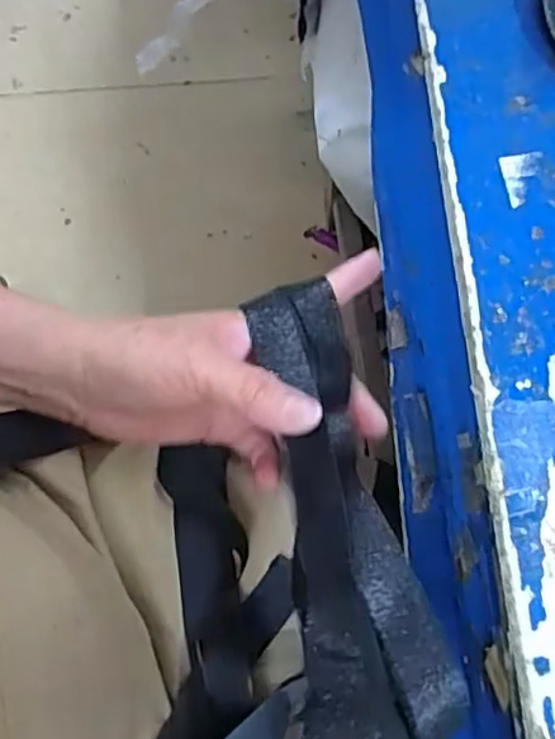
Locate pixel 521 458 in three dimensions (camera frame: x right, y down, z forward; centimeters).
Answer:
(10.4, 3.8, 30.9)

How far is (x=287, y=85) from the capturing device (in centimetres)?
110.4

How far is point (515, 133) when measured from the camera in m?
0.344

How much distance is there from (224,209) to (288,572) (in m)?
0.756

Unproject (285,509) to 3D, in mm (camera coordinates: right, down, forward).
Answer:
(6, 79, 420)

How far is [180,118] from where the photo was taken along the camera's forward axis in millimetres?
1107

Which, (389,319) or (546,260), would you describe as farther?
(389,319)

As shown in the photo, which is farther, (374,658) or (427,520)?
(427,520)

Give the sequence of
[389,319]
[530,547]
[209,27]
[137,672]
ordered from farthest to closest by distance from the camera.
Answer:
[209,27] → [389,319] → [137,672] → [530,547]

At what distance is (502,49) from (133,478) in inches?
11.50

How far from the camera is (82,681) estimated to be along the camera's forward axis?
0.329m

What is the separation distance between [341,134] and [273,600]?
0.387m

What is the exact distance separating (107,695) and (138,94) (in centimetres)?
95.9

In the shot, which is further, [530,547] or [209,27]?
[209,27]

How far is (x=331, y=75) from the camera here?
620 mm

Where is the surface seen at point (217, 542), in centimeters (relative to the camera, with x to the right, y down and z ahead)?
(-3.2, 9.6, 41.4)

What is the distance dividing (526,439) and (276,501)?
15.9 cm

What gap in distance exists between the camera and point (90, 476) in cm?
40.2

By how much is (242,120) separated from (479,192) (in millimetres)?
827

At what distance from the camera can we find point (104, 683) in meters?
0.346

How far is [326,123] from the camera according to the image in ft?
2.051

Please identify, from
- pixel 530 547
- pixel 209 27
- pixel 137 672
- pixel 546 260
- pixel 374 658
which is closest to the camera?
pixel 374 658

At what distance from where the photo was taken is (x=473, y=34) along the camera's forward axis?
35.7cm
